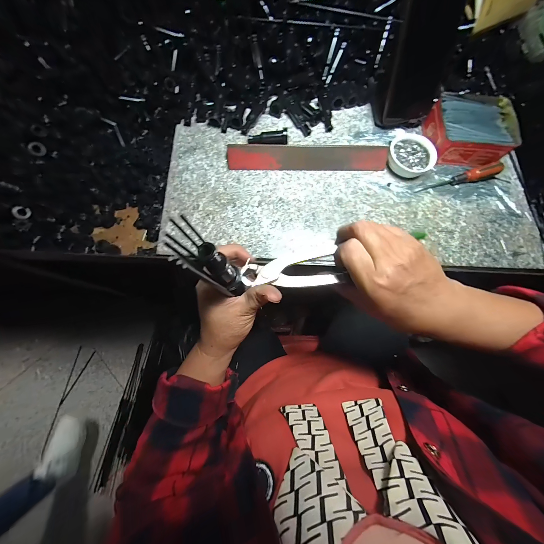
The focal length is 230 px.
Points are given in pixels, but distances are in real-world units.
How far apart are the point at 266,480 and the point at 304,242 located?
0.27m

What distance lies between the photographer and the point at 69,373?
1032 millimetres

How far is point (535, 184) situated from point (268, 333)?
544 mm

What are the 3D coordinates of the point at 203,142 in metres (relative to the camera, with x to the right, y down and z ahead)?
(-0.117, -0.220, 0.394)

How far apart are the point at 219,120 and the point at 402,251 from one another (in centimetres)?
36.7

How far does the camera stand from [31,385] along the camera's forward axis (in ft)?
3.35

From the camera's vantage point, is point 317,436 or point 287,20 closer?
point 317,436

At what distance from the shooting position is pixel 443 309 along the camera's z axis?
0.668 ft

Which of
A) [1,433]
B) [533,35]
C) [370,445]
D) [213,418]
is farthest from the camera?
[1,433]

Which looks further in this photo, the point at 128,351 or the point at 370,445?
the point at 128,351

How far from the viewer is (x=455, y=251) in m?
0.36

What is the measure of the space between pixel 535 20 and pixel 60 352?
1811mm

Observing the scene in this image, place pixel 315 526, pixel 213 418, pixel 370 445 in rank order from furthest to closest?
pixel 213 418 > pixel 370 445 > pixel 315 526

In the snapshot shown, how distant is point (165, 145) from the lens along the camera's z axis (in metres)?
0.40

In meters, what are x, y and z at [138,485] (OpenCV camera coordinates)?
(-0.139, 0.222, 0.241)

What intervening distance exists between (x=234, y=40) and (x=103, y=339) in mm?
1170

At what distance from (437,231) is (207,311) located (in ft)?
1.22

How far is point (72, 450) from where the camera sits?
0.90m

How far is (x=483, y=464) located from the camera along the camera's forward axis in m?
0.18

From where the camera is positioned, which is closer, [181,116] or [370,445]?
[370,445]

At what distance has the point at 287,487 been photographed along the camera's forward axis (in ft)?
0.58

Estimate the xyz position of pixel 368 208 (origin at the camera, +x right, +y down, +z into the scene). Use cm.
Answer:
(15.6, -10.3, 37.5)

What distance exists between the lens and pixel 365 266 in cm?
19.8
